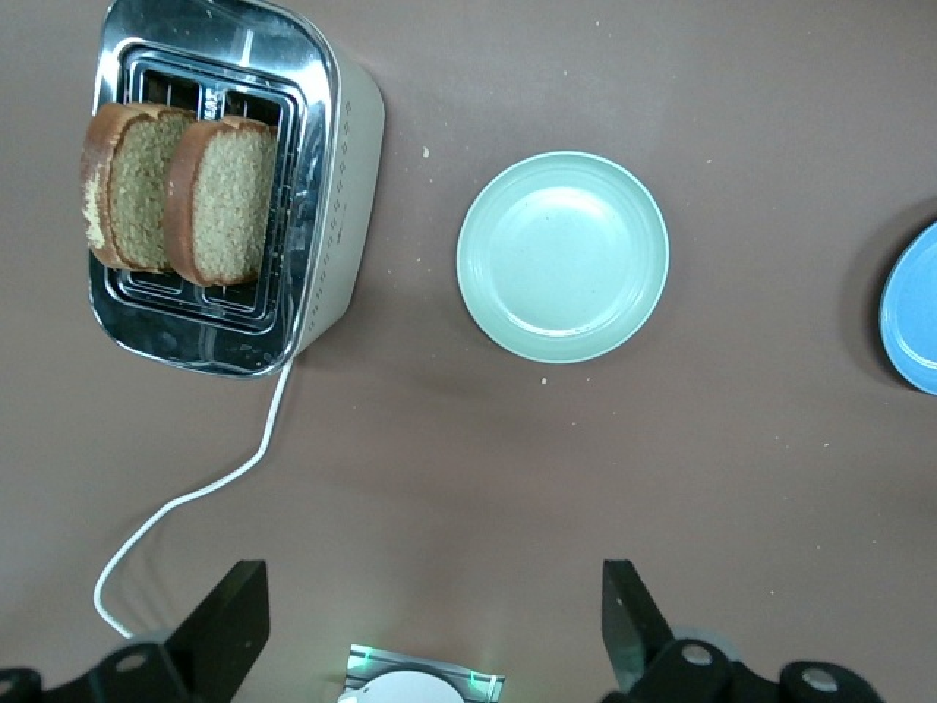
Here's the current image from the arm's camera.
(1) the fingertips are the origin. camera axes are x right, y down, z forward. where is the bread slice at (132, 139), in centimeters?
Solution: (-19.0, -19.1, 16.7)
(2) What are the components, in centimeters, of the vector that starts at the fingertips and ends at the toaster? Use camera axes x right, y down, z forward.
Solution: (-14.7, -24.5, 17.9)
